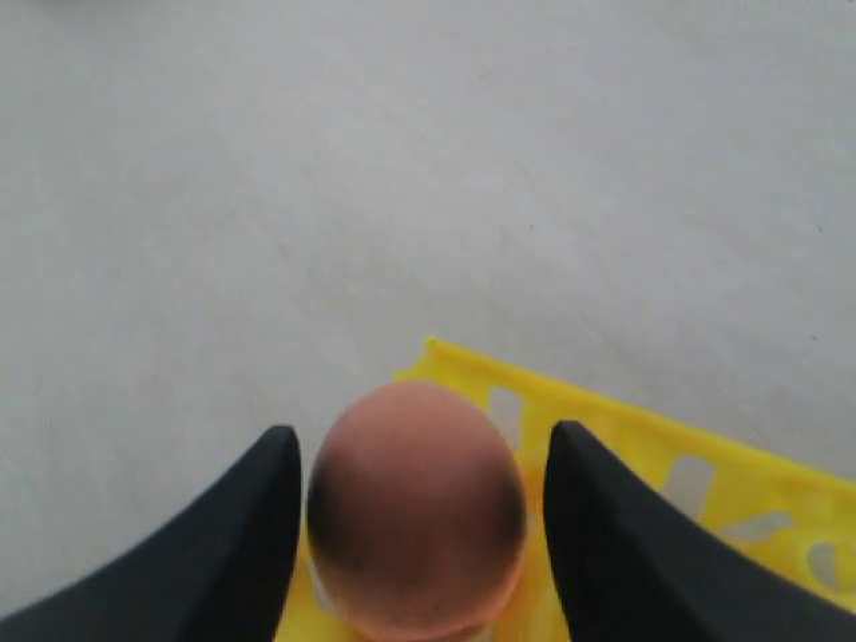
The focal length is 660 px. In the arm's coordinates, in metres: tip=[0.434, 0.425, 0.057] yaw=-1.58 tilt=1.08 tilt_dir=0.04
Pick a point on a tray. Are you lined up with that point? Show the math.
Tray: at (669, 468)
Where the gripper would land if it went straight down: (423, 467)
Error right in the image ~ 0.064 m
Error up in the image ~ 0.029 m
Image right, in the arm's axes = (cos(yaw), sin(yaw)) = (cos(-1.58), sin(-1.58)) = (-0.009, -1.000)
Image up, in the arm's axes = (-sin(yaw), cos(yaw)) = (1.000, -0.009)
Move = error right * image right + error up * image up = 0.064 * (-0.009, -1.000) + 0.029 * (1.000, -0.009) = (0.028, -0.064) m
Target = tip + move = (0.434, 0.425) + (0.028, -0.064) = (0.462, 0.361) m
Distance to move = sqrt(0.028**2 + (-0.064)**2) = 0.070 m
Lined up (within 0.02 m)? 0.070 >= 0.02, so no
